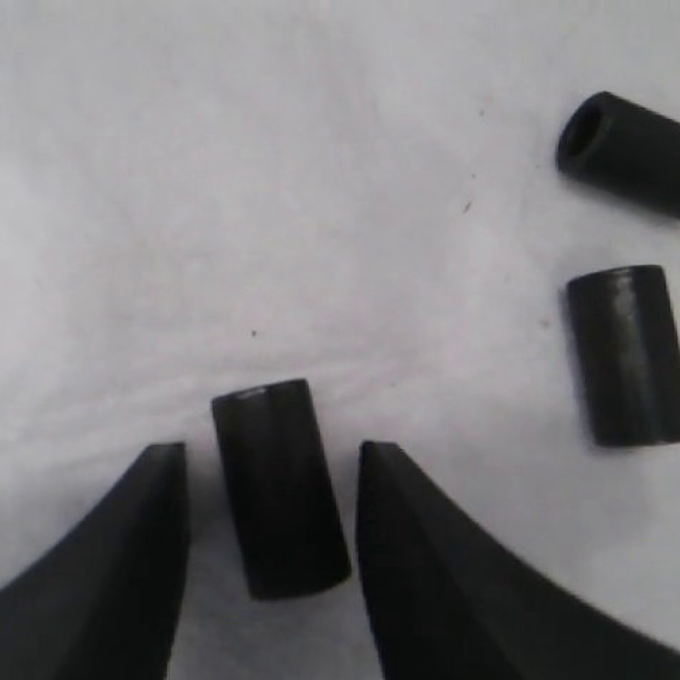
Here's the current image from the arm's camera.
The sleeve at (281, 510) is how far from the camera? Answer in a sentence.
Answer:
The distance between the lens and the sleeve at (281, 510) is 10.8 centimeters.
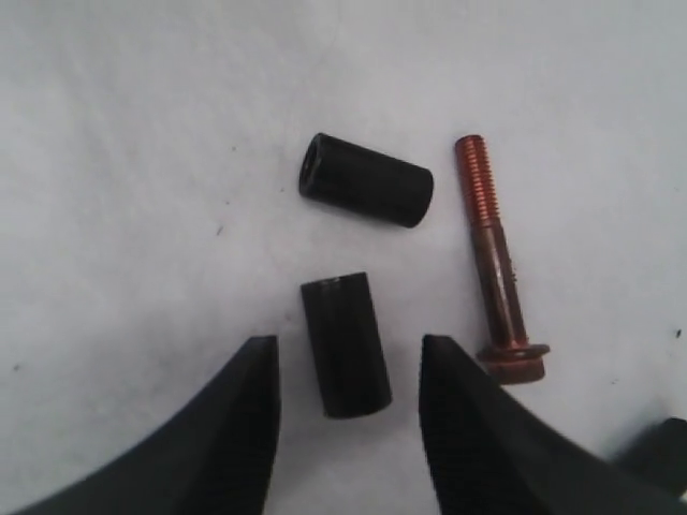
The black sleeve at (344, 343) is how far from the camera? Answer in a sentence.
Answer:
The distance between the lens and the black sleeve at (344, 343) is 12.7 centimeters.
